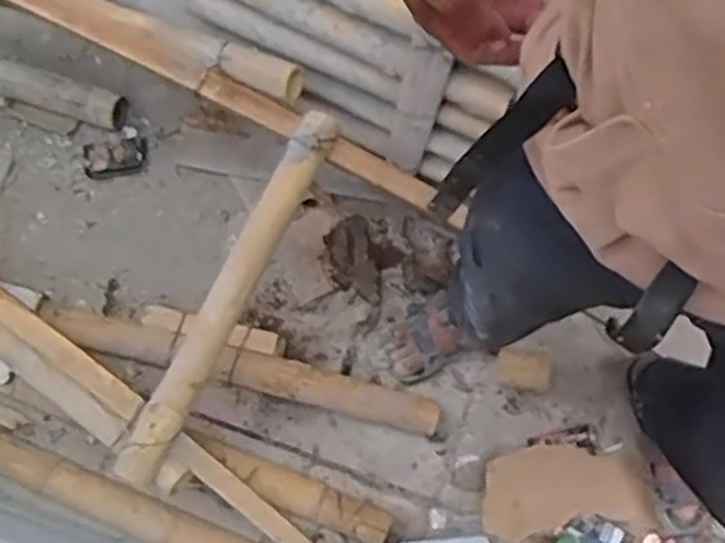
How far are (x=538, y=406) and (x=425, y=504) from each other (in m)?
0.239

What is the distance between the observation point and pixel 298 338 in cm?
135.2

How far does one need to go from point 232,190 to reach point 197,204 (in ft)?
0.213

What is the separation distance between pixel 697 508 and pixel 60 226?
1114 mm

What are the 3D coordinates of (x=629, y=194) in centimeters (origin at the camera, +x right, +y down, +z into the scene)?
(12.3, -3.6, 37.3)

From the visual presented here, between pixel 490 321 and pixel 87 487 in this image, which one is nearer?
pixel 490 321

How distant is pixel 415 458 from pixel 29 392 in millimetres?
622

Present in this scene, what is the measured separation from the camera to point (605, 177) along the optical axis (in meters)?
0.378

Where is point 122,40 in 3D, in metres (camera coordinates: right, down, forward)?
(-0.313, -0.302, 1.061)

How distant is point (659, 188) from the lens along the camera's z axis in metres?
0.351

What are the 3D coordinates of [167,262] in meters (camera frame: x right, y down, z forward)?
(-0.330, -0.016, 1.379)

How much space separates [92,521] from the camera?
119.9cm

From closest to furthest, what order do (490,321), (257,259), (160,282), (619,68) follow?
(619,68)
(490,321)
(257,259)
(160,282)

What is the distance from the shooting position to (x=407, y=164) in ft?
4.190

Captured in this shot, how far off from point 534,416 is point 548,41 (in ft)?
2.926

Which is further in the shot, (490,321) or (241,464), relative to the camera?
(241,464)

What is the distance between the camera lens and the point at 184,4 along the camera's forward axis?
1.178 meters

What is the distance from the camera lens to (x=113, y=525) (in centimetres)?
118.4

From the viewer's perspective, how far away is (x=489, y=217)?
62.4cm

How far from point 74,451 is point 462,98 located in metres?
0.833

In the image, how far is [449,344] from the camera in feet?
4.237

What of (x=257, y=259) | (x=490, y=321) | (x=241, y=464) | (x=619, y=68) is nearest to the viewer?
(x=619, y=68)

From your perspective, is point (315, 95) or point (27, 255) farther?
point (27, 255)
